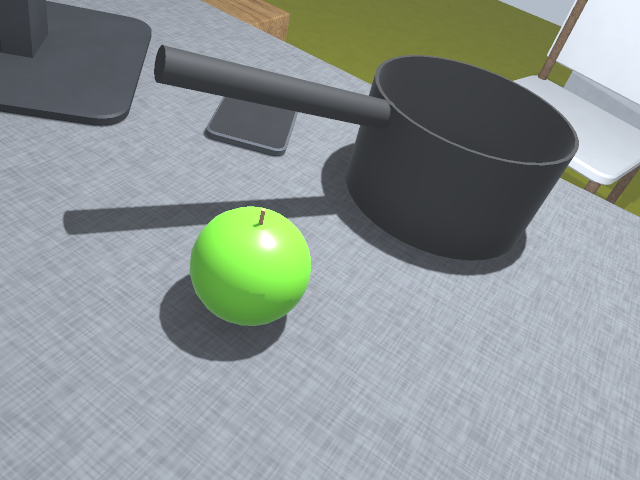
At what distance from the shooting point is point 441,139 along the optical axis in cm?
38.9

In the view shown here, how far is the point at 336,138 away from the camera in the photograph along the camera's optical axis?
54.9cm

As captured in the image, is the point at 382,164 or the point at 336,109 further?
the point at 382,164

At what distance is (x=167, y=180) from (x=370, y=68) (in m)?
2.428

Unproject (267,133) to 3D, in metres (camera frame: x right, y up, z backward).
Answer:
(-0.047, 0.096, -0.509)

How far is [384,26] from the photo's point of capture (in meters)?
3.223

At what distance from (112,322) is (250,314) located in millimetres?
82

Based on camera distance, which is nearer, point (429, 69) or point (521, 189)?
point (521, 189)

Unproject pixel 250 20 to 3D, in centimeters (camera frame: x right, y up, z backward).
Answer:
(-18.7, 59.1, -151.7)

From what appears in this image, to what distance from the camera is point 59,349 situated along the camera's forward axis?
30.4 centimetres

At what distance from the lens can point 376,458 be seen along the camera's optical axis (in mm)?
301

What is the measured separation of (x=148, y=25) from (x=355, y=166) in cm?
31.3

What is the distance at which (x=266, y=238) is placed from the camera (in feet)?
1.026

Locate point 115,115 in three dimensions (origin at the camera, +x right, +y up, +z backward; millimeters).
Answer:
(-171, 104, -471)

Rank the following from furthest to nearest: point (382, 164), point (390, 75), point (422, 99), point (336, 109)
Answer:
point (422, 99)
point (390, 75)
point (382, 164)
point (336, 109)

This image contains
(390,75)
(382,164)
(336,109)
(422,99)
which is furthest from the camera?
(422,99)

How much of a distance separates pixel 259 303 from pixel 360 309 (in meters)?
0.094

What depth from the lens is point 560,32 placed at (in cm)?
170.0

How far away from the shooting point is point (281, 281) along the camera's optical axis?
0.311 meters

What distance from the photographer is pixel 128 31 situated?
0.593 meters

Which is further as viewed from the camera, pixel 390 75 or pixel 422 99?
pixel 422 99

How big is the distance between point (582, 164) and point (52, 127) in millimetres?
1271

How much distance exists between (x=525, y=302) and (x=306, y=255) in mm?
197
